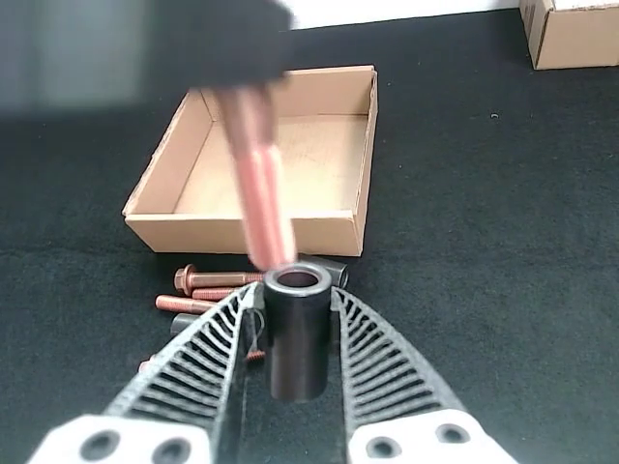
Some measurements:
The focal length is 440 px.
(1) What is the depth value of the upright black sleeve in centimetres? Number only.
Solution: 11.9
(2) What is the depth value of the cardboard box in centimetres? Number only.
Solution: 30.0
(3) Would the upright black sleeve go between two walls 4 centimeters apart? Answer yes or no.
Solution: yes
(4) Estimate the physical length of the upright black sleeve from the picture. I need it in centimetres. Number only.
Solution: 4.0
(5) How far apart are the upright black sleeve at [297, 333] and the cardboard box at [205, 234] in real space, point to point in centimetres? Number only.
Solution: 19.5
